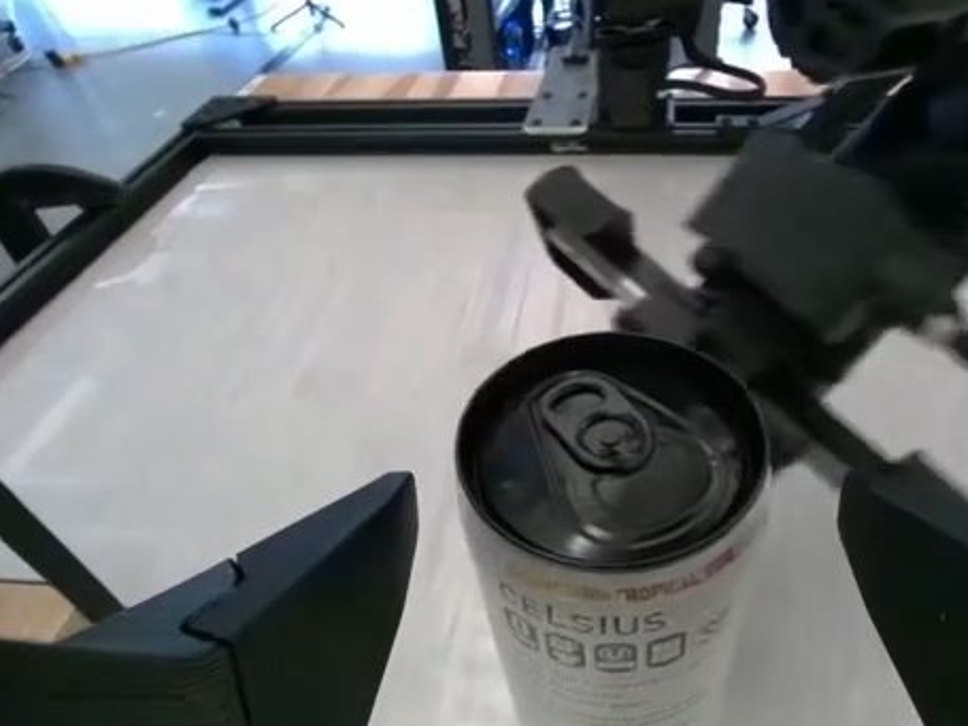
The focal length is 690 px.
- Measure how far the can at column 622, row 501 is from the gripper's fingertips. Answer in inches.
- 0.2 inches
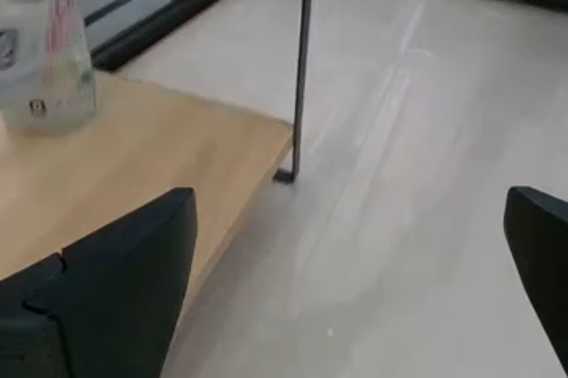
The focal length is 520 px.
- Measure how far the black frame post at column 302, row 52 is from the gripper's fingertips. Answer in inches.
- 8.0 inches
